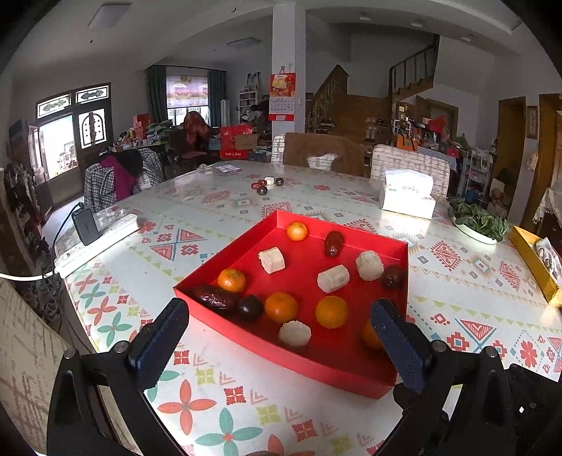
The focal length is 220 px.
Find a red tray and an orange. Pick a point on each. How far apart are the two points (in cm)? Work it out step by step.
Red tray: pixel (334, 358), depth ≈ 18.0 cm
Orange: pixel (281, 307), depth ≈ 20.9 cm
Offset in the image plane ≈ 6.9 cm
Depth offset = 20.9 - 18.0 = 2.9 cm
Straight-line distance = √(offset in the image plane² + depth offset²) = √(6.9² + 2.9²) = 7.5 cm
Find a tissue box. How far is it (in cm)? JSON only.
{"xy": [393, 200], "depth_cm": 46.4}
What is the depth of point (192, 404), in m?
0.134
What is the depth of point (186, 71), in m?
4.364
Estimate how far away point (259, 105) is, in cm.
267.7
